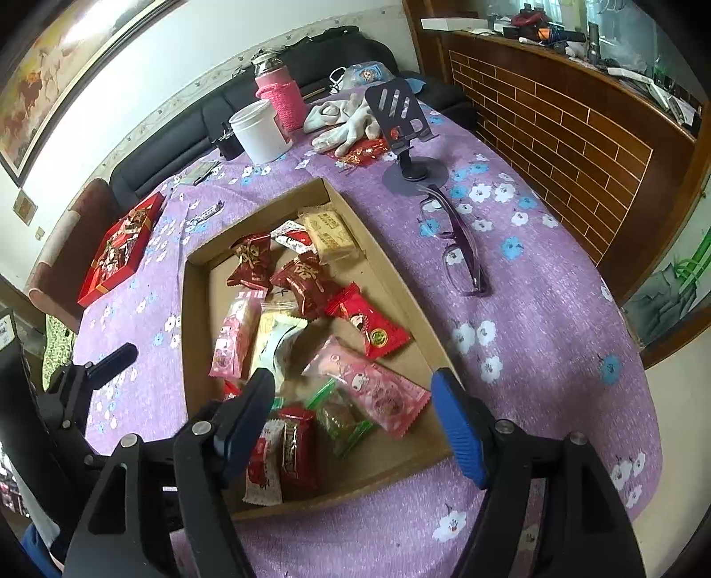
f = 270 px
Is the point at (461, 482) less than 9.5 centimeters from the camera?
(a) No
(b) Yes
(a) No
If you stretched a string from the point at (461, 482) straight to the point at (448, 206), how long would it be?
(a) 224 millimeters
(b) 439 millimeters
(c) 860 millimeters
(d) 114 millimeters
(a) 224 millimeters
